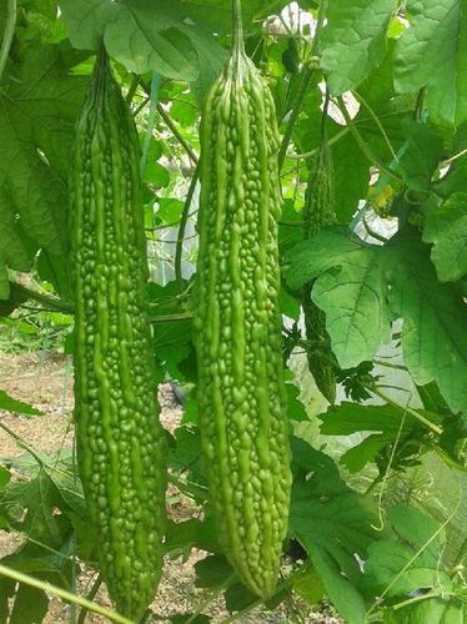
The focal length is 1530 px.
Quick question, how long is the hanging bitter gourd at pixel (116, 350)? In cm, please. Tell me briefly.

It comes to about 32.0 cm.

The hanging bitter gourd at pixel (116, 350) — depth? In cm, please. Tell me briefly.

Roughly 86.6 cm from the viewpoint.

